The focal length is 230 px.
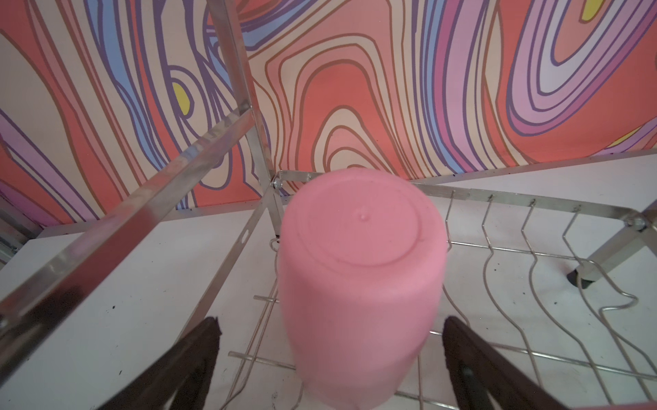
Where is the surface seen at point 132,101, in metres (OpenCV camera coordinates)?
(-0.217, -0.103, 0.251)

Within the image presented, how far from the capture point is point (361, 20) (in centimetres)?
24.1

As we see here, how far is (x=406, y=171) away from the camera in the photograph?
367mm

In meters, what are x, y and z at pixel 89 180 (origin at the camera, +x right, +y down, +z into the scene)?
(-0.311, -0.025, 0.295)

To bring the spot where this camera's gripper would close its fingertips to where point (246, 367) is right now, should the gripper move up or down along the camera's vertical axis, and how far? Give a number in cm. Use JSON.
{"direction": "down", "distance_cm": 7.6}

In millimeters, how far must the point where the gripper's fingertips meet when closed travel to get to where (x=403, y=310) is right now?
40

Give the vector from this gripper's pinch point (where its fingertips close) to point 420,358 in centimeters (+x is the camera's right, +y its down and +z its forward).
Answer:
(7.5, 6.9, 9.4)

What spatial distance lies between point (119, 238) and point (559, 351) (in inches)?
12.04

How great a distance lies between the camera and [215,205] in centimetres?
33.9

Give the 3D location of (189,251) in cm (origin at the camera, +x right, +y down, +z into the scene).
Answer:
(-16.6, 5.5, 26.9)

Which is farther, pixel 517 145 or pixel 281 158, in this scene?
pixel 517 145

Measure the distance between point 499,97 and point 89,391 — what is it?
1.712 ft

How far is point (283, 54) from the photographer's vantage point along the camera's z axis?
0.249 metres

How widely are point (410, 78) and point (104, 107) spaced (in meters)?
0.350

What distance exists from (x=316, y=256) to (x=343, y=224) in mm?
15

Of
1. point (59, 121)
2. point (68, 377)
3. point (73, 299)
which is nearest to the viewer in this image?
point (73, 299)

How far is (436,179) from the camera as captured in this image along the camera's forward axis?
374 millimetres

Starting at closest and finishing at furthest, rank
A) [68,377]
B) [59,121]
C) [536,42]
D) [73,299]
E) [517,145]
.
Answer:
[73,299] < [68,377] < [59,121] < [536,42] < [517,145]

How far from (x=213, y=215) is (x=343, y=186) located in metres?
0.277

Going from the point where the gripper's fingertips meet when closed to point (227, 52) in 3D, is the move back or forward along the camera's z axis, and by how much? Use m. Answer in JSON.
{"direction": "forward", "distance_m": 0.058}

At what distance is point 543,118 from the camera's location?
0.349 meters

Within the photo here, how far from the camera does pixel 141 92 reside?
0.812 ft

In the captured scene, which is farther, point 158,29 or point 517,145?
point 517,145

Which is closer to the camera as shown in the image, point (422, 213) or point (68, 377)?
point (422, 213)

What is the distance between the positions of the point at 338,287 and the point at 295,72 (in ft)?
0.836

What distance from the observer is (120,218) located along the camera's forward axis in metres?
0.094

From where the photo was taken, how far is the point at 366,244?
0.074 meters
